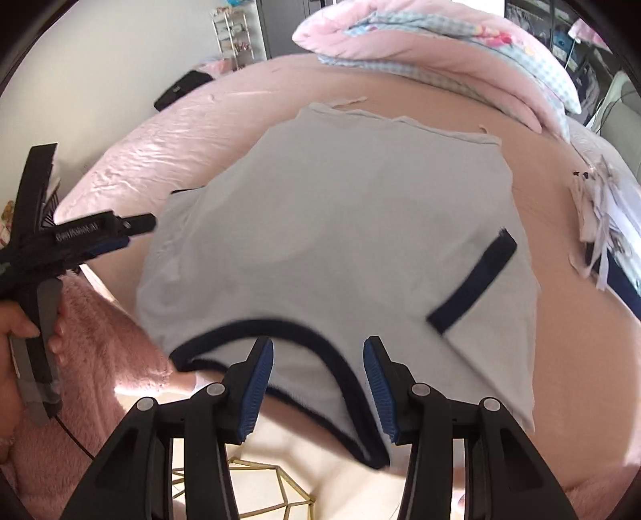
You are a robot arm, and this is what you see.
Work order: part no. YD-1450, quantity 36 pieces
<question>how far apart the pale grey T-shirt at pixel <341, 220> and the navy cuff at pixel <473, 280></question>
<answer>13.0 cm</answer>
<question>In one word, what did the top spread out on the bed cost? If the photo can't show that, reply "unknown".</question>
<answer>Unknown</answer>
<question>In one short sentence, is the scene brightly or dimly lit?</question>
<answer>The scene is brightly lit.</answer>
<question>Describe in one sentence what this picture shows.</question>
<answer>A pale top with dark navy trim lies spread on a pink-covered bed, with black gripper jaws in the foreground, a hand holding another black device at the left, and folded bedding at the back.</answer>
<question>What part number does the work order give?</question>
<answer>The part number is YD-1450.</answer>
